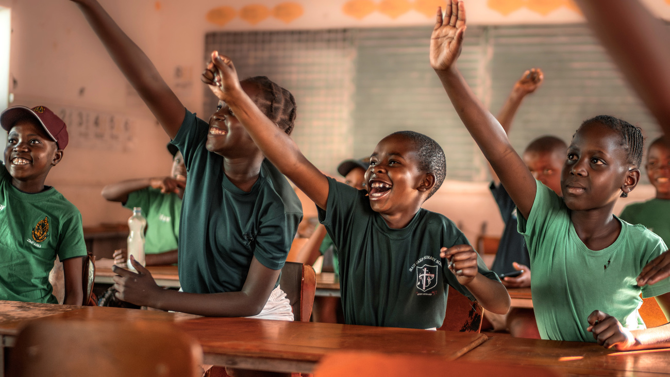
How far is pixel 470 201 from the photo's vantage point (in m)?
4.82

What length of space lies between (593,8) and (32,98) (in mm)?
4268

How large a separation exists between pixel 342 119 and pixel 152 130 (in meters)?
1.79

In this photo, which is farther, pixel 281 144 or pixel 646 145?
pixel 646 145

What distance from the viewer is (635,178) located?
5.13 feet

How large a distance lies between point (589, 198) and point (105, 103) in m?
4.09

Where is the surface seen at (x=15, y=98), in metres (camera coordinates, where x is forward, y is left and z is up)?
(3.71, 2.17, 0.61)

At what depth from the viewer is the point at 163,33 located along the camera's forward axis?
538cm

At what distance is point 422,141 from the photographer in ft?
6.00

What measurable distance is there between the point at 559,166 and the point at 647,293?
178cm

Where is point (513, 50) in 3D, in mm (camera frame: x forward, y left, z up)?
(4699, -1529, 1182)

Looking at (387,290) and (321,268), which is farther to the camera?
(321,268)

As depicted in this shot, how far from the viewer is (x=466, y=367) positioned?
0.77 m

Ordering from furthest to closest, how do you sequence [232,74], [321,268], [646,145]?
1. [646,145]
2. [321,268]
3. [232,74]

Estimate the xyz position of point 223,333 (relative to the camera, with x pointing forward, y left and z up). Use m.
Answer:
(1.29, 0.26, -0.34)

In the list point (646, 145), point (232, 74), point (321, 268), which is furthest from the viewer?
point (646, 145)

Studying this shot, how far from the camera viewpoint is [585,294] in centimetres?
148

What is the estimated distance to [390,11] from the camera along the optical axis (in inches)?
195

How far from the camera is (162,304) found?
58.2 inches

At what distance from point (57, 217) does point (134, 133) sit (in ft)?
9.80

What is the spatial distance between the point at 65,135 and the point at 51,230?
430 mm

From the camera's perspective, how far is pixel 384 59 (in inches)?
195

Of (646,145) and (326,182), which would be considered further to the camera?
(646,145)
